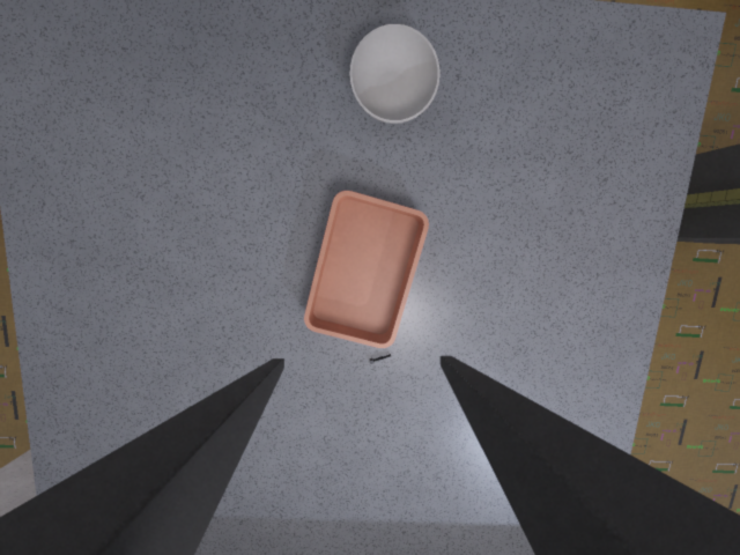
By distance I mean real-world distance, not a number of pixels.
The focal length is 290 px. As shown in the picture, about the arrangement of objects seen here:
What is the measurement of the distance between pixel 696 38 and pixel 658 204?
24.9 cm

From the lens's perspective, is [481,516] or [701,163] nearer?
[481,516]

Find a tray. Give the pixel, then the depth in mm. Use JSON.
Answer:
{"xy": [365, 269], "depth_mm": 480}

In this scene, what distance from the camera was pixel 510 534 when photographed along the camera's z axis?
0.568 meters

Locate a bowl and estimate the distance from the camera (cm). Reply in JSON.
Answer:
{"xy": [394, 73], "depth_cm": 43.5}

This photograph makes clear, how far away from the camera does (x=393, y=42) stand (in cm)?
41.1

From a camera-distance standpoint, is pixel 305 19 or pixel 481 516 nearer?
pixel 305 19

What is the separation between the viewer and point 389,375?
1.679ft

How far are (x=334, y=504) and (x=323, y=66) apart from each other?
2.498 ft

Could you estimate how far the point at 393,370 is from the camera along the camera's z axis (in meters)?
0.511

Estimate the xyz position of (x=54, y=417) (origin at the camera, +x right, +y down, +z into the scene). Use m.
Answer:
(-0.557, 0.248, 0.508)

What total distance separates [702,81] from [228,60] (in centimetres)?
73.6

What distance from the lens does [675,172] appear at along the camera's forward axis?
0.472 m

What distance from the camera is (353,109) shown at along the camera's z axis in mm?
445

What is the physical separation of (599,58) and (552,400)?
571 mm

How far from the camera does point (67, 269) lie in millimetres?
470

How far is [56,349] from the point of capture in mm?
489

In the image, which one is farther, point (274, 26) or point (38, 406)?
point (38, 406)

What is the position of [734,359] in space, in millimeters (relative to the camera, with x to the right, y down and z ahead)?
(1737, 388, 1368)
